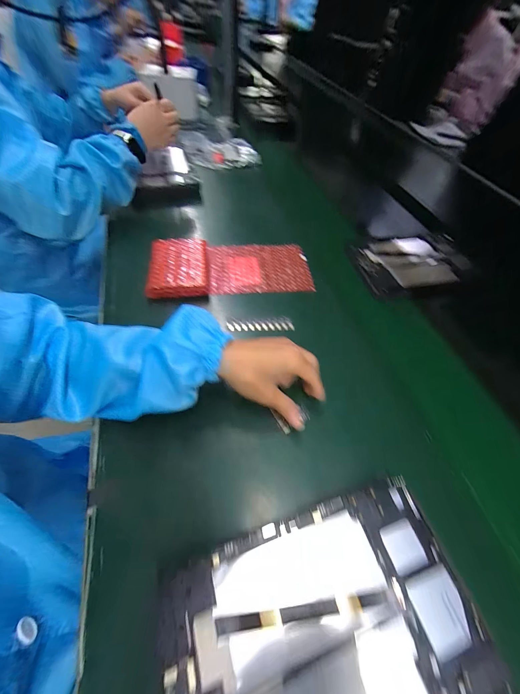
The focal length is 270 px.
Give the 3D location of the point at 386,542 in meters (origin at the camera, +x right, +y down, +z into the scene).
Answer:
(0.114, 0.176, 0.240)

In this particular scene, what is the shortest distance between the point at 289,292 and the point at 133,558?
1.272ft

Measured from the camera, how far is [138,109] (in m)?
0.591

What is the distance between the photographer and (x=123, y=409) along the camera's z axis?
11.43 inches

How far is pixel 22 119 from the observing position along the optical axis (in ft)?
1.419

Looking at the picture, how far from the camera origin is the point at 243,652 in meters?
0.199

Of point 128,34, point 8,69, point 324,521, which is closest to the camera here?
point 324,521

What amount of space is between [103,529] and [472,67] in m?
2.545

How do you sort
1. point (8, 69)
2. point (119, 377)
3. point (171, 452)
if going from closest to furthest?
1. point (119, 377)
2. point (171, 452)
3. point (8, 69)

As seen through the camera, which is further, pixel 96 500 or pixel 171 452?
pixel 171 452

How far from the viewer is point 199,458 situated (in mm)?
314

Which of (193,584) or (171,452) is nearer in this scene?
(193,584)

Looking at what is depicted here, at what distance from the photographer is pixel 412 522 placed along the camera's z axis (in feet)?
0.820

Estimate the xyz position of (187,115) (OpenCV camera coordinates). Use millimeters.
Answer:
(-287, -917, 1051)

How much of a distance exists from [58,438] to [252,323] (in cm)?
37.0

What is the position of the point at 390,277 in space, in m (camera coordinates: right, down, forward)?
(0.235, -0.125, 0.479)

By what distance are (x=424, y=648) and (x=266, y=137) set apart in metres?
1.312

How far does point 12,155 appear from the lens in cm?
41.1

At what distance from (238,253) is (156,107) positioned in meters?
0.354

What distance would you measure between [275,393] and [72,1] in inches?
61.18

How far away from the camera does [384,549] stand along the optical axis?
0.237 meters

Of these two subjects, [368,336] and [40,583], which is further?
[368,336]

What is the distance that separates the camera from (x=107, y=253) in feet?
1.610
